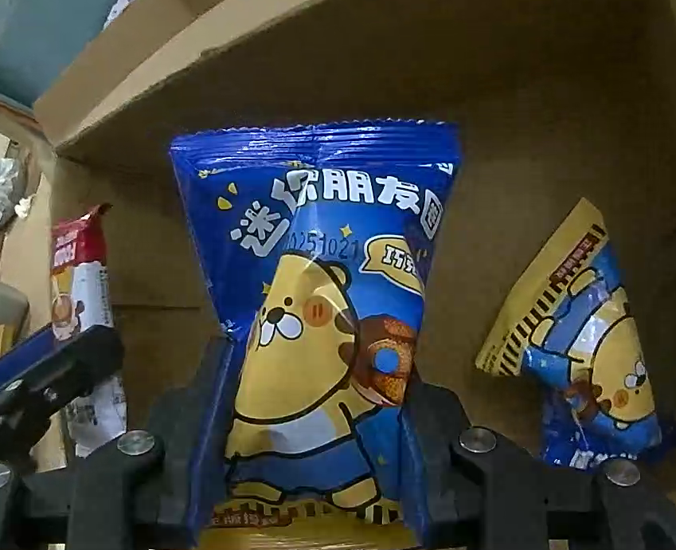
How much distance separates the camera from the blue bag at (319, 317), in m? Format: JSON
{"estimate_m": 0.099}
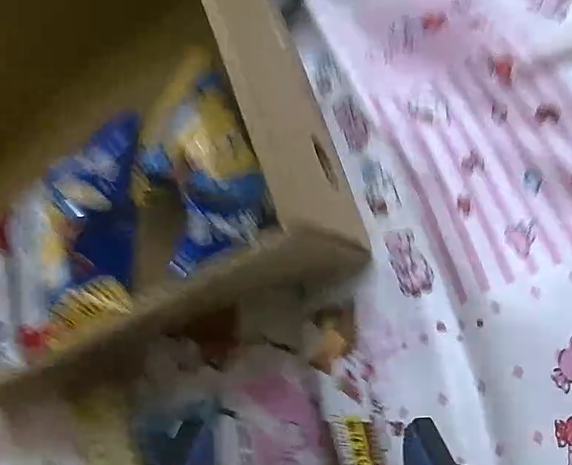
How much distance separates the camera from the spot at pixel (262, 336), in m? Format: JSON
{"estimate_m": 0.190}
